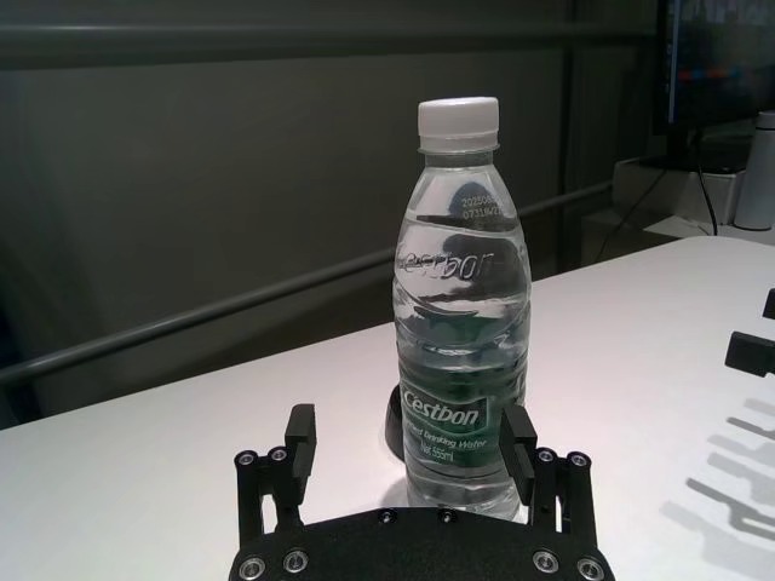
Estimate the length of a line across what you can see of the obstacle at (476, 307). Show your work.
True size: about 6.3 cm
Edge pixels: (392, 303), (529, 310)
Size in the image = sqrt((529 - 392)^2 + (310 - 303)^2) = 137 px
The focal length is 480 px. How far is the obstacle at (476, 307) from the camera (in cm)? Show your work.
Distance from the camera = focal length * true size / size in the image = 480 * 6.3 / 137 = 22.1 cm
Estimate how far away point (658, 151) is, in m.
1.233
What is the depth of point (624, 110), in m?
1.225
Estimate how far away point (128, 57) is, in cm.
65.1
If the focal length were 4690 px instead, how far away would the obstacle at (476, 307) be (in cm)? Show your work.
Distance from the camera = focal length * true size / size in the image = 4690 * 6.3 / 137 = 215.7 cm
